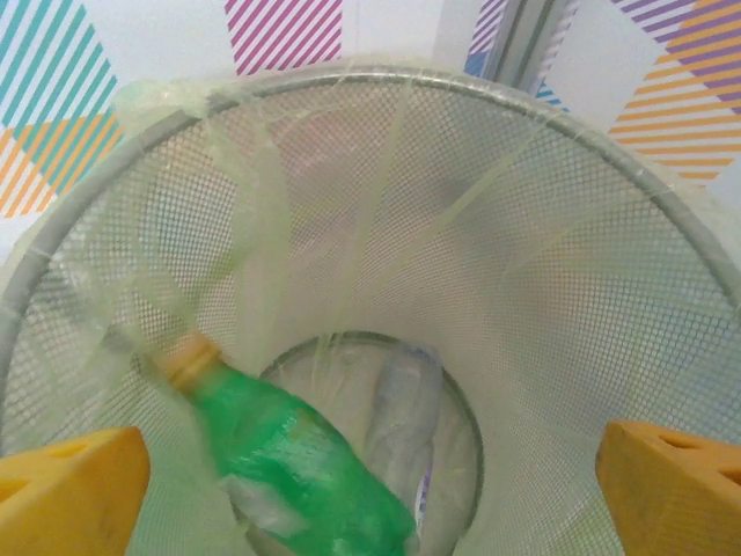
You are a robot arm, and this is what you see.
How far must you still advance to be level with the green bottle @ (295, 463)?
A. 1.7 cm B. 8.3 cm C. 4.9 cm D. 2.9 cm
B
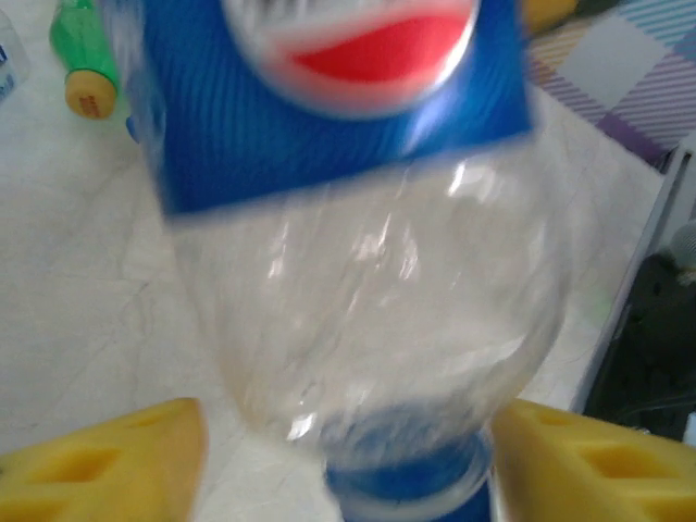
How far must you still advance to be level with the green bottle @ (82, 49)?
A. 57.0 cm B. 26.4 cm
B
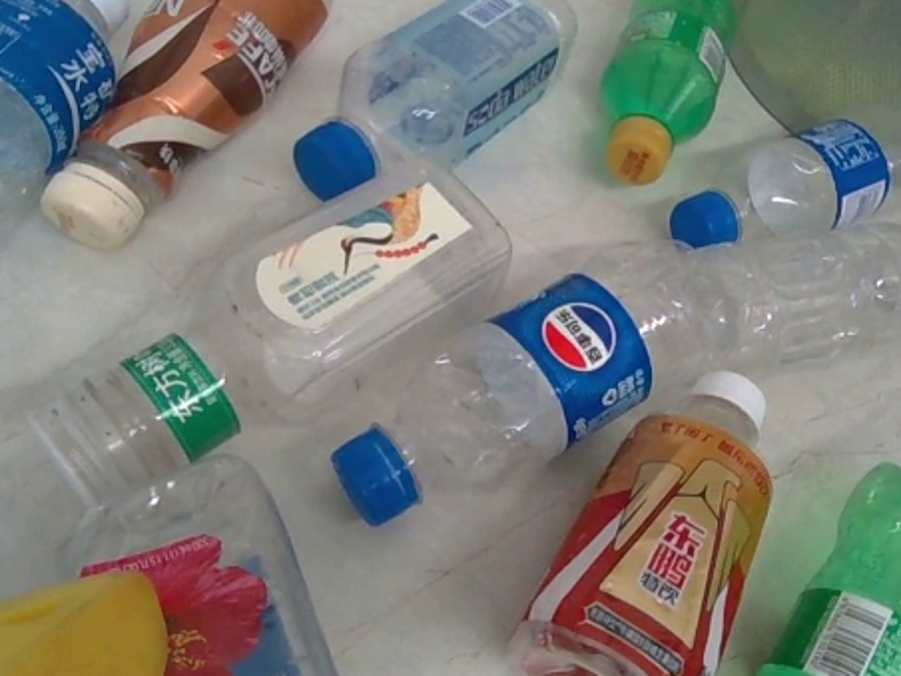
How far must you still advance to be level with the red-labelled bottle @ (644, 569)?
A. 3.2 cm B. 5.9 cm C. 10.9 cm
C
